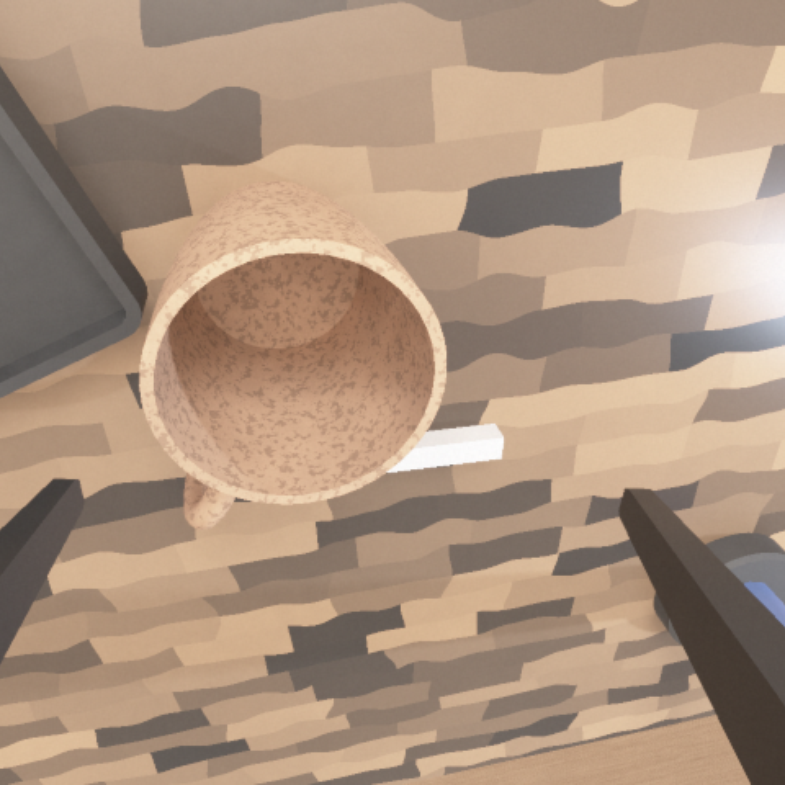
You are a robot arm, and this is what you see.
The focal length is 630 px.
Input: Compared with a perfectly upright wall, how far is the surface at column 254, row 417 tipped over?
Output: ~4 deg
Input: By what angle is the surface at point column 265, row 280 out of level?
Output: ~0 deg
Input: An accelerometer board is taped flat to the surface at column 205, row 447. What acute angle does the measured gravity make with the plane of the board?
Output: ~1 deg
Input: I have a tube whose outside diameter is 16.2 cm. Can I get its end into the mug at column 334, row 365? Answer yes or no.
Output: no
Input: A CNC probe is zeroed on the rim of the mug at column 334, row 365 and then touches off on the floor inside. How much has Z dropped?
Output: ~8.6 cm
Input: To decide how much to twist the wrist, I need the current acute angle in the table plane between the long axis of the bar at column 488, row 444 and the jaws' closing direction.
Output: ~2 deg
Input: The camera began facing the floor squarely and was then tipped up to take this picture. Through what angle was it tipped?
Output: ~35 deg
